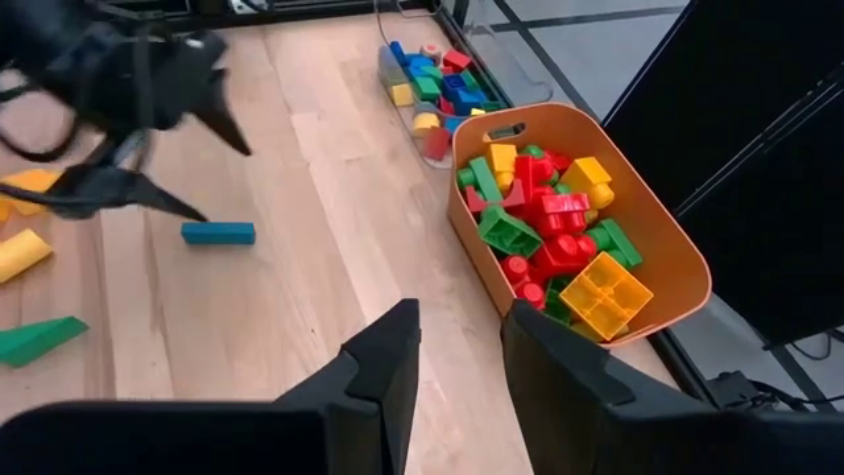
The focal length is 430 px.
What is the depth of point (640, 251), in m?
0.477
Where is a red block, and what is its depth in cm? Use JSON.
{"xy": [455, 60], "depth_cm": 66.8}
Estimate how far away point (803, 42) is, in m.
1.086
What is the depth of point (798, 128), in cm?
113.3
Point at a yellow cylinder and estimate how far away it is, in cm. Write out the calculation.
Location: (24, 248)
Edges: (10, 239), (27, 267)
Size in pixels = √((27 − 10)² + (267 − 239)²) = 33 px
Real size ≈ 3.0 cm
Depth = focal length × real size / size in pixels = 430 × 3.0 / 33 = 39.1 cm
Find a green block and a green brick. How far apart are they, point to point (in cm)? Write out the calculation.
Green block: pixel (508, 235), depth ≈ 45.1 cm
Green brick: pixel (611, 239), depth ≈ 48.5 cm
Gap across the image ≈ 12.4 cm
Depth gap = 48.5 − 45.1 = 3.4 cm
Distance = √(gap across the image² + depth gap²) = √(12.4² + 3.4²) = 12.9 cm
